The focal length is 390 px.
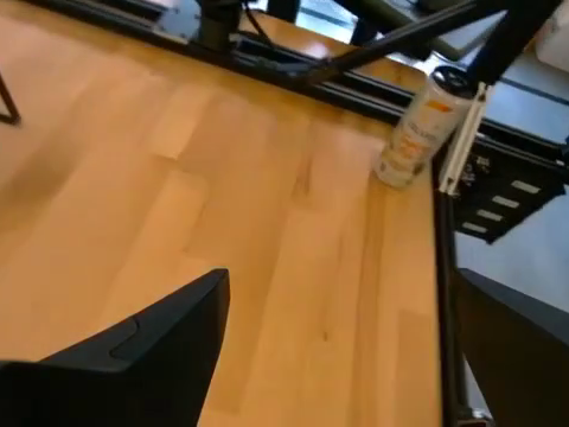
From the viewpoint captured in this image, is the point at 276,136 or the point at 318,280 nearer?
the point at 318,280

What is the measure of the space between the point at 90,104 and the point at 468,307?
1.634 feet

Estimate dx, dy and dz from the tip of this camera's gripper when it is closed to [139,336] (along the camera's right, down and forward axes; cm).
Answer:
(-4.0, 0.1, -4.1)

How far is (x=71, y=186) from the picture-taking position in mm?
407

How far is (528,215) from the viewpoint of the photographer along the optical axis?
26.05 inches

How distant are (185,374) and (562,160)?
2.384 feet

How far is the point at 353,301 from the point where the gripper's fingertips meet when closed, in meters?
0.314

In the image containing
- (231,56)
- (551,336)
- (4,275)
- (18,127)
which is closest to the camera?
(551,336)

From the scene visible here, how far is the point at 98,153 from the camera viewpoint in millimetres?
437

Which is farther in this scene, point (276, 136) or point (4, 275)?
point (276, 136)

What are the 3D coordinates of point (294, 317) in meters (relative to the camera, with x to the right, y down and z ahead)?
(0.010, 0.104, 0.384)

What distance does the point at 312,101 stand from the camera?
0.575 m

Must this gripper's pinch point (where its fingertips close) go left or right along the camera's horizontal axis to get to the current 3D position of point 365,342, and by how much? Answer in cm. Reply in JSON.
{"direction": "right", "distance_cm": 6.8}

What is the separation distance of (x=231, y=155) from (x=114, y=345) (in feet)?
1.401

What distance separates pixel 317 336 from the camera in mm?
378

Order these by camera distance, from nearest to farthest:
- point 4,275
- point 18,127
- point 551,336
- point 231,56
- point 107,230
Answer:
point 551,336
point 4,275
point 107,230
point 18,127
point 231,56

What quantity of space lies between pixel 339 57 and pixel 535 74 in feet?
9.588

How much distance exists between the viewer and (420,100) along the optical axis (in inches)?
16.46

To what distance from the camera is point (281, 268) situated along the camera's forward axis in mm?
410

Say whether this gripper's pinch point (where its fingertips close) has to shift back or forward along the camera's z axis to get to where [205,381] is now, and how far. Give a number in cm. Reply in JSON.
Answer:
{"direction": "back", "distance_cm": 1.9}

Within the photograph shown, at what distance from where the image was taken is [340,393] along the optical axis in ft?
1.157

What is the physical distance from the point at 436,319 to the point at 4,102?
1.693 ft

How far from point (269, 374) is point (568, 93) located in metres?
3.289

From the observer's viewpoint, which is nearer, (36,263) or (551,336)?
(551,336)

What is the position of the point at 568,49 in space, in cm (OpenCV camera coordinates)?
(209.2, -121.0, 272.5)

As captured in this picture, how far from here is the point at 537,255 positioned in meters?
1.676

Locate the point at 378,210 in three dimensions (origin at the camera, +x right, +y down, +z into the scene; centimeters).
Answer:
(12.1, -0.4, 48.8)
